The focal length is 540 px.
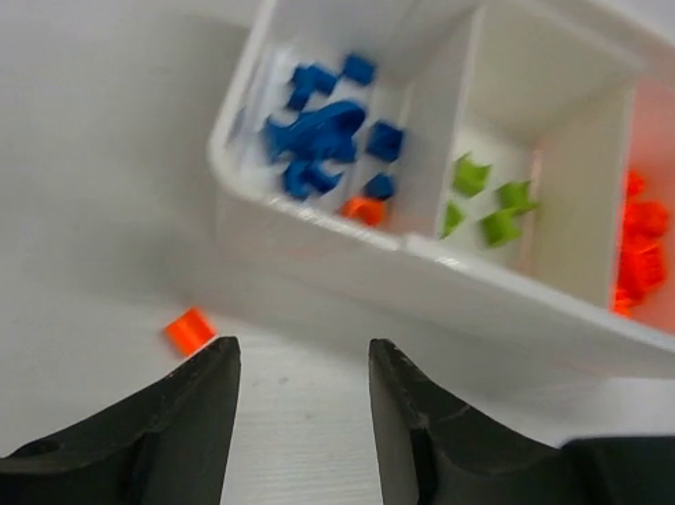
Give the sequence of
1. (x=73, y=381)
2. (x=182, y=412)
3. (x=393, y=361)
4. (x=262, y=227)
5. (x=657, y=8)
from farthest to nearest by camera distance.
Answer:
(x=657, y=8) > (x=73, y=381) > (x=262, y=227) > (x=393, y=361) > (x=182, y=412)

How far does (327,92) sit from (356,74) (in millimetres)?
20

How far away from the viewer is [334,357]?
0.252 m

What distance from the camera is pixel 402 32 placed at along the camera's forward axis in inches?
10.59

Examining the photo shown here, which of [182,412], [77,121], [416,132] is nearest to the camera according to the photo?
[182,412]

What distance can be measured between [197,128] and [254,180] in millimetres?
36

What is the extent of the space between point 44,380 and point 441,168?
0.593ft

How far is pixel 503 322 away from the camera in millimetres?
229

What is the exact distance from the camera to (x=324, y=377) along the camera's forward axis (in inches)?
9.77

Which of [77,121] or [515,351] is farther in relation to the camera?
[515,351]

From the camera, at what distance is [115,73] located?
0.824ft

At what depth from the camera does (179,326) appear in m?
0.226

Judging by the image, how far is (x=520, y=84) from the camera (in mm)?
283

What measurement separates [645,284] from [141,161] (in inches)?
10.66

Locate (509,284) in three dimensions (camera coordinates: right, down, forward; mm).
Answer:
(58, 11, 181)

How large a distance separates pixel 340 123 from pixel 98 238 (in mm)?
121

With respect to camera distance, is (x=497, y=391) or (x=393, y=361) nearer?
(x=393, y=361)

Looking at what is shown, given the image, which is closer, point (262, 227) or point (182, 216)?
point (262, 227)

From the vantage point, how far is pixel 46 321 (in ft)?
0.704

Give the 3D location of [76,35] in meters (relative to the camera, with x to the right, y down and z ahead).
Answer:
(-0.119, -0.099, 0.250)

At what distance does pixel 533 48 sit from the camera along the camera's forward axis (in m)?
0.260

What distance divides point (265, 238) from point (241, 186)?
42 mm

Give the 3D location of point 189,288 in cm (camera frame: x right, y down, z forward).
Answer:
(-6.6, 1.6, 23.7)
